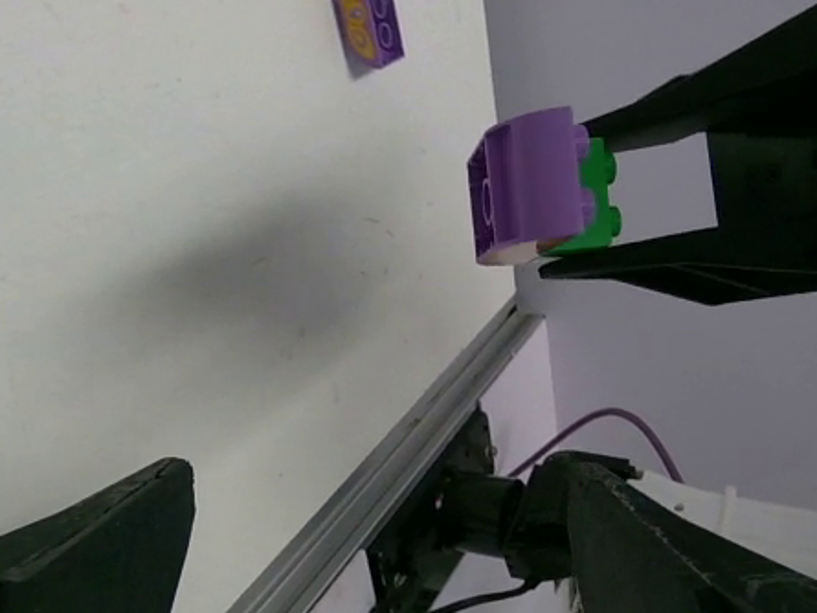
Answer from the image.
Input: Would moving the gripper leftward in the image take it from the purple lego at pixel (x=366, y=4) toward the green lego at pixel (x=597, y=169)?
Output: no
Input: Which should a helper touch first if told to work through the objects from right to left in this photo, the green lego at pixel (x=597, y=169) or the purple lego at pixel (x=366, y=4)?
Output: the green lego
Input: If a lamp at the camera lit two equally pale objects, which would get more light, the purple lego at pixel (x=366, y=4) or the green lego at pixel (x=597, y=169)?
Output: the green lego
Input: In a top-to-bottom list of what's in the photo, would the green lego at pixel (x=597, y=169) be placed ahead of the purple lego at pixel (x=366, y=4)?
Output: no
